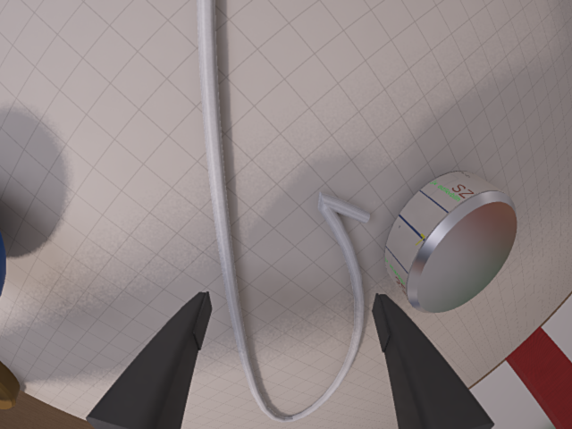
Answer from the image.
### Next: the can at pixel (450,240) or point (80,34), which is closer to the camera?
point (80,34)

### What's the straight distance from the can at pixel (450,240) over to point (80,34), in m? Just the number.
0.186

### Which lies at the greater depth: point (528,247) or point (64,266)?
point (528,247)

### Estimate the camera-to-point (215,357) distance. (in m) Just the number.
0.191

